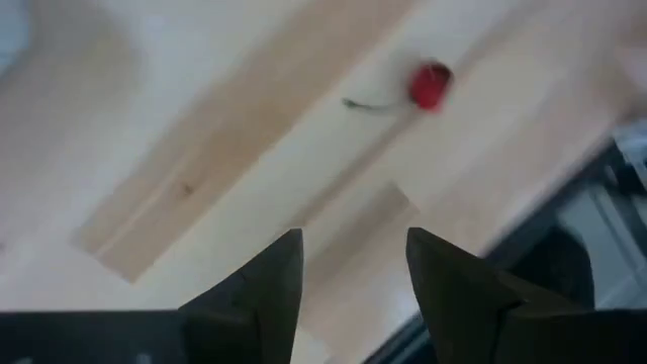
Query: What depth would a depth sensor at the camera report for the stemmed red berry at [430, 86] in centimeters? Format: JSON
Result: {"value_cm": 15.7}
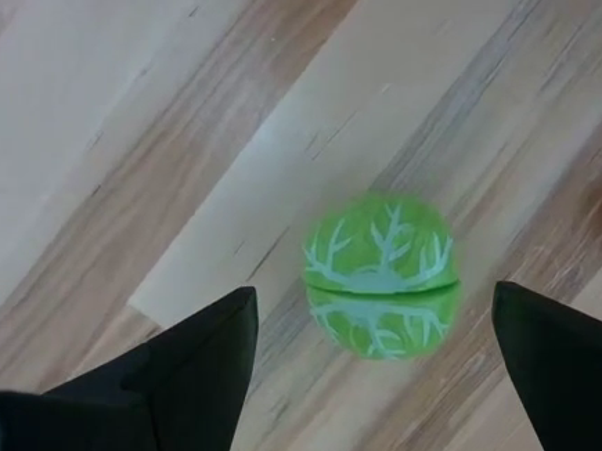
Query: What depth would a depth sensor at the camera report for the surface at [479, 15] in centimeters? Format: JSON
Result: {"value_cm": 15.4}
